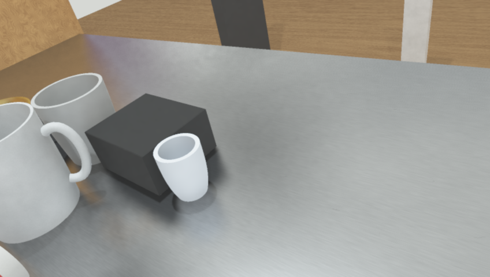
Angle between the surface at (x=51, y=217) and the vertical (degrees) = 4°
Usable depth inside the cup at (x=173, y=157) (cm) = 6 centimetres
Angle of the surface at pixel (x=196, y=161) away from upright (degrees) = 1°
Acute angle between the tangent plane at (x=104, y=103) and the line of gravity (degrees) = 3°
